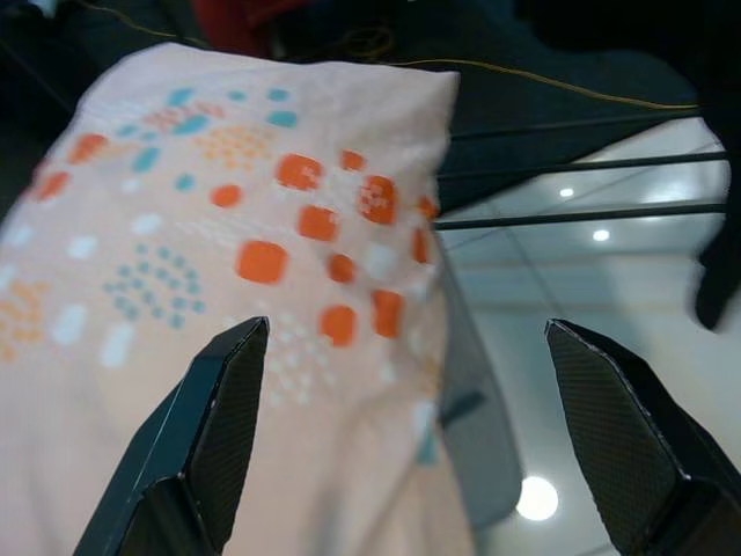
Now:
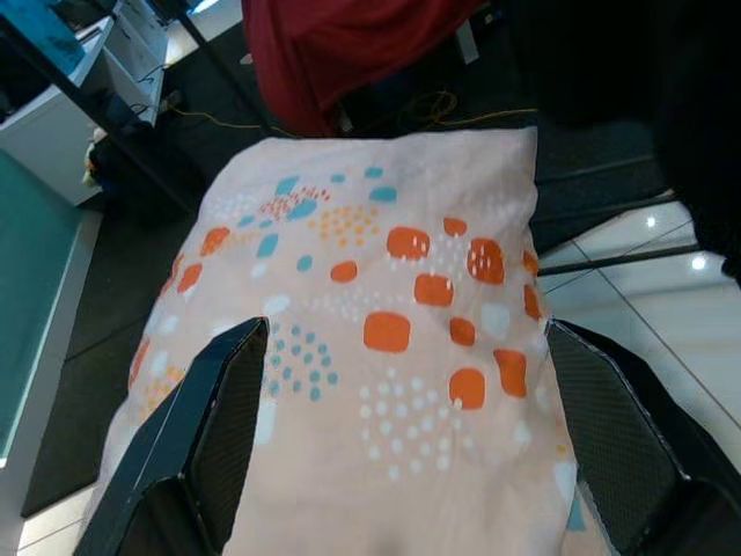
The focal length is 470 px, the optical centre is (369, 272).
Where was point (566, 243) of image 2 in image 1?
[483, 199]
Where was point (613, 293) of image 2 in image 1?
[518, 252]
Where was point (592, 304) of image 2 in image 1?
[498, 260]
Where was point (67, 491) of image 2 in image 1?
out of view
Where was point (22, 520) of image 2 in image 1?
out of view
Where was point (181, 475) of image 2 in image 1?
on the gripper
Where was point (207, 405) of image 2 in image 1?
on the gripper
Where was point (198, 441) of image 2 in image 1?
on the gripper
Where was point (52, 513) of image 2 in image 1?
out of view
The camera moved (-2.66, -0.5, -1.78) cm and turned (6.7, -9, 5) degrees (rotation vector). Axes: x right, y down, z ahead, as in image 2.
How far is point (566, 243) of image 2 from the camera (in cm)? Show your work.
Match in image 1: (483, 199)
Lens distortion: small
With the camera's turn undone = (483, 199) rotated by (-6.7, 9, -5) degrees = (558, 239)
Shift in x = 558 - 566 = -8 px, too small to triangulate
Depth by eye: about 99.7 cm
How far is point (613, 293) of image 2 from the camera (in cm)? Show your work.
Match in image 1: (518, 252)
Lens distortion: small
With the camera's turn undone = (518, 252) rotated by (-6.7, 9, -5) degrees = (604, 290)
Shift in x = 604 - 613 = -9 px, too small to triangulate
Depth by eye: about 89.4 cm
